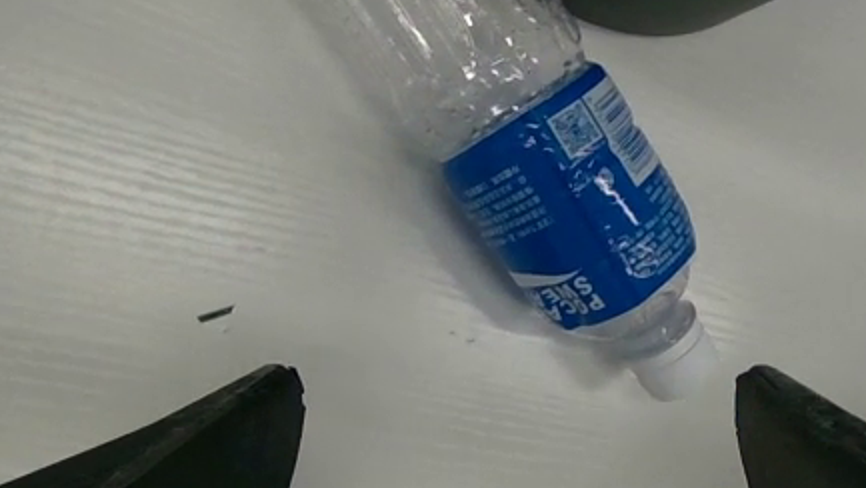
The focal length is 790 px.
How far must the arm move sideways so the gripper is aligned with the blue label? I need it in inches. right 0.4 in
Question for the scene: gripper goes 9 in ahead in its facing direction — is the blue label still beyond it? nope
